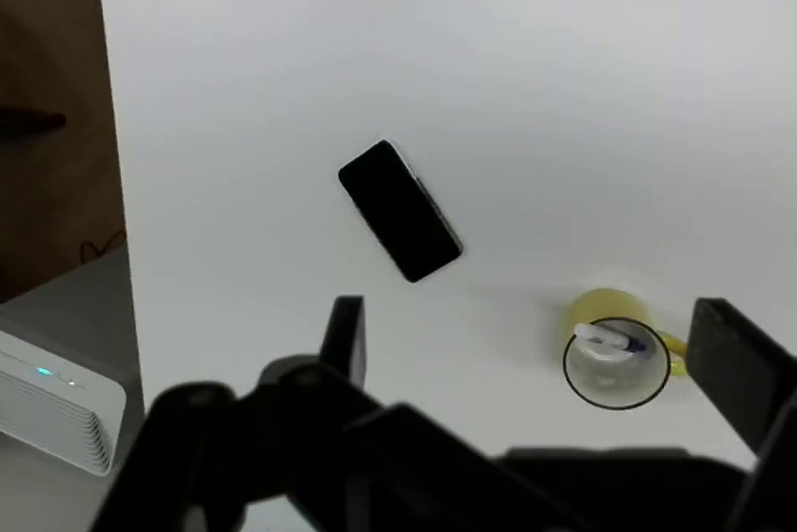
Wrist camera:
Based on the photo, the length of the black phone @ (404,220) is estimated at 14.6 centimeters.
Measured from the camera, the black phone @ (404,220) is 64.7 centimeters away.
To fit around the black phone @ (404,220), the fingers should spread 7.5 centimeters.
